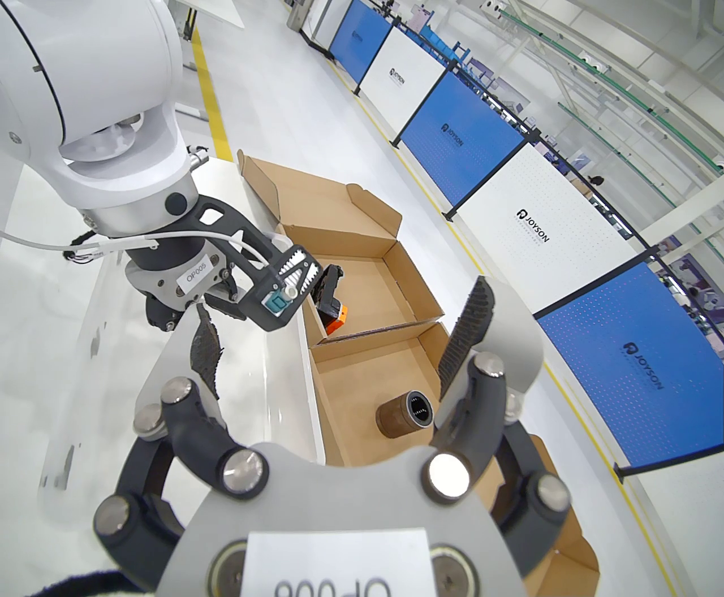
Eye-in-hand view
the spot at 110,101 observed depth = 5.0 inches
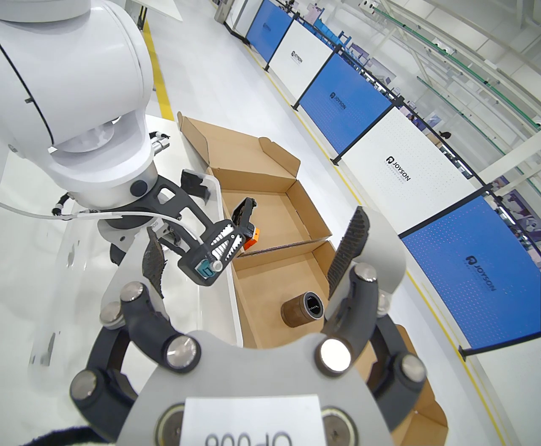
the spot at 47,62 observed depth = 3.5 inches
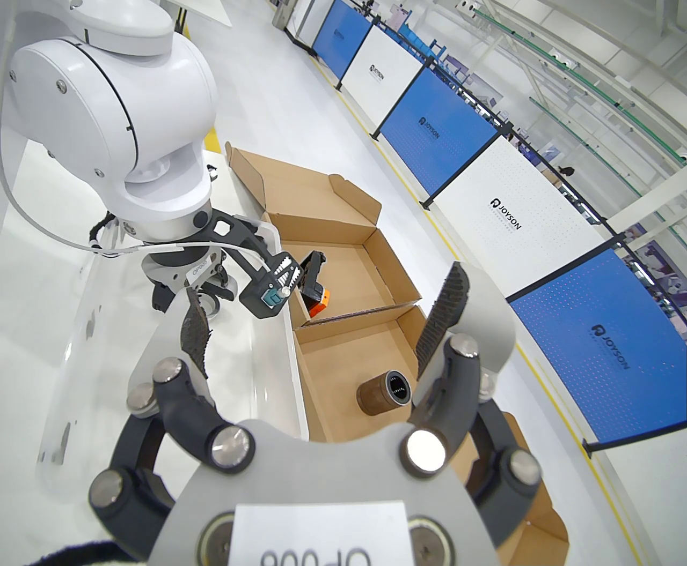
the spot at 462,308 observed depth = 3.5 inches
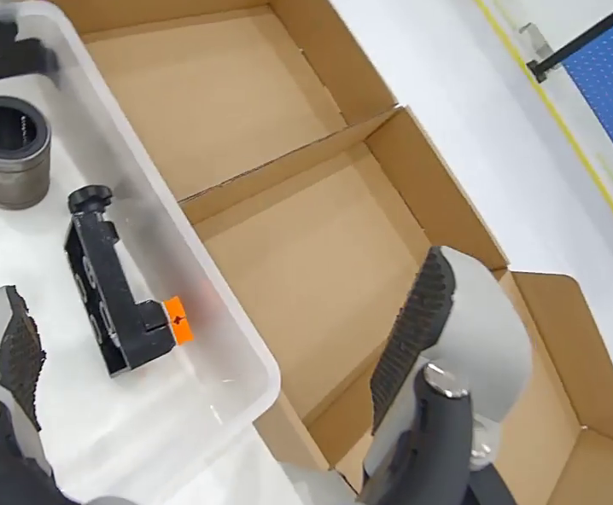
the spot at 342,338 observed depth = 15.8 inches
